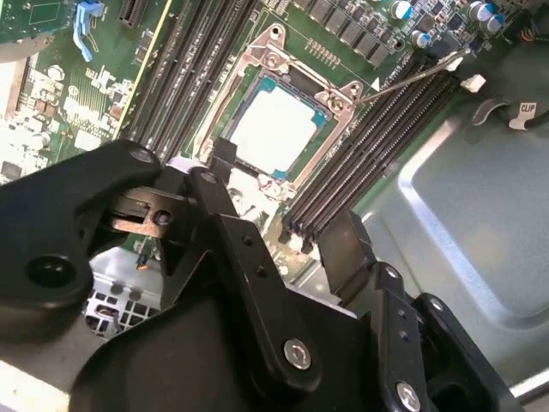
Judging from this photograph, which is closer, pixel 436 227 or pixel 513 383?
pixel 513 383

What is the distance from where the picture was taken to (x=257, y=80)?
0.19 meters

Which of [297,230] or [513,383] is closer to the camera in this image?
[513,383]

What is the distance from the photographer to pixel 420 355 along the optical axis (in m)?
0.08

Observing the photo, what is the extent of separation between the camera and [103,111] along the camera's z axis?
201mm

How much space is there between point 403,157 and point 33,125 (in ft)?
0.77

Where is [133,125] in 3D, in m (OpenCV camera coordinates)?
(-0.084, -0.048, 0.202)

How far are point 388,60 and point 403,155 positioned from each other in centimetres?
6.4

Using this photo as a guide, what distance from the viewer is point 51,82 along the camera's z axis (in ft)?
0.62

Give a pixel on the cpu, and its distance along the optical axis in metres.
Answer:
(274, 129), 0.204 metres

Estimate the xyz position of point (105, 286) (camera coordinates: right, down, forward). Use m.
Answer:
(-0.149, 0.071, 0.298)

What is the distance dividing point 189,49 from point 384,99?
0.385ft

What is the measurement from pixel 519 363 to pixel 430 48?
155mm

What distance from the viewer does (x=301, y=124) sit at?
204 millimetres

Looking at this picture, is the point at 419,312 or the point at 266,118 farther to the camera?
the point at 266,118

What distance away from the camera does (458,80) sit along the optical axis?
193mm

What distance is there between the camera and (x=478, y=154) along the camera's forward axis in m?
0.19

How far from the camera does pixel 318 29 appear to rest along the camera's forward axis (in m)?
0.18
